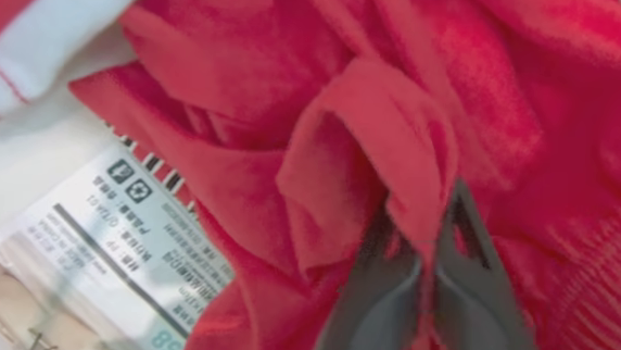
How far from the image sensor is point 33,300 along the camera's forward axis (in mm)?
135

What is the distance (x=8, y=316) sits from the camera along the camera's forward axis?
0.14m

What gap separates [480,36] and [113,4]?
0.07 meters

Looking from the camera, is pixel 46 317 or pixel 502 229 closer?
pixel 502 229

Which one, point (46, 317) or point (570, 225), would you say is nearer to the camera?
point (570, 225)

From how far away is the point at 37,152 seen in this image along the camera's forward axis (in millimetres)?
132

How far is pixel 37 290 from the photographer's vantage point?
13.5 centimetres

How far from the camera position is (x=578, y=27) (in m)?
0.10

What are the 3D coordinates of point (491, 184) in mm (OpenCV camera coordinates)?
(39, 2, 112)

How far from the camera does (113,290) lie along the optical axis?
0.14m

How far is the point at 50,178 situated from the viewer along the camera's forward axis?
13.3cm

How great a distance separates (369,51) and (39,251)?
89 mm

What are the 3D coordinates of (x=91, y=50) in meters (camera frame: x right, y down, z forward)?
(-0.046, -0.027, 0.122)

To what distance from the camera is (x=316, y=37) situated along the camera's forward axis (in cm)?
11.5

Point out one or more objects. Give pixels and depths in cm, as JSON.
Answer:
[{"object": "printed paper label", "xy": [42, 330], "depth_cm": 13.6}]

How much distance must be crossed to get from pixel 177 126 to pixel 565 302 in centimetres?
9.0

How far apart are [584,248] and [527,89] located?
0.121 feet
